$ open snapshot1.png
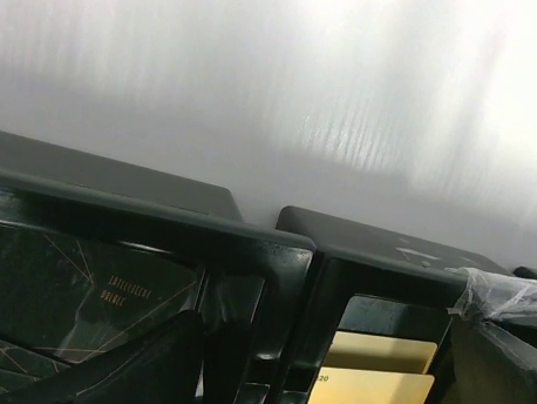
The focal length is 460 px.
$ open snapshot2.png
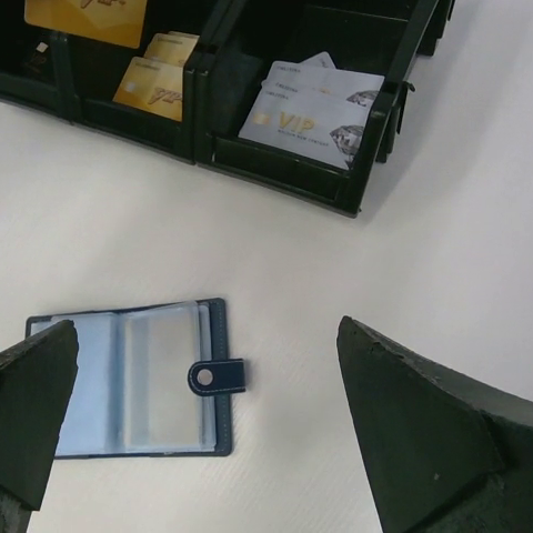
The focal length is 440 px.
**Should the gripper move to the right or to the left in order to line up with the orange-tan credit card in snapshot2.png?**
Left

